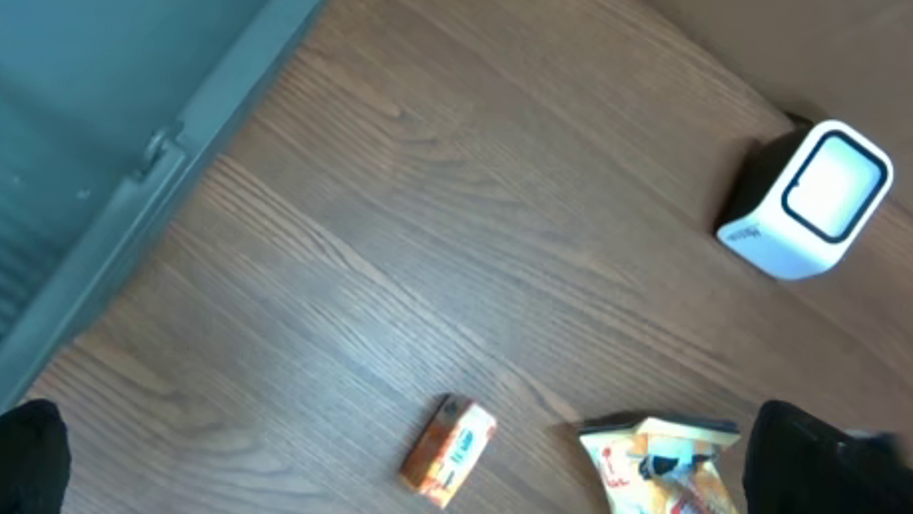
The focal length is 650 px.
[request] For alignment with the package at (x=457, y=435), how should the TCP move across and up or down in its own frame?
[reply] Right: 4.5 centimetres; down: 28.9 centimetres.
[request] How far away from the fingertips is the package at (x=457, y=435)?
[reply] 40.9 centimetres.
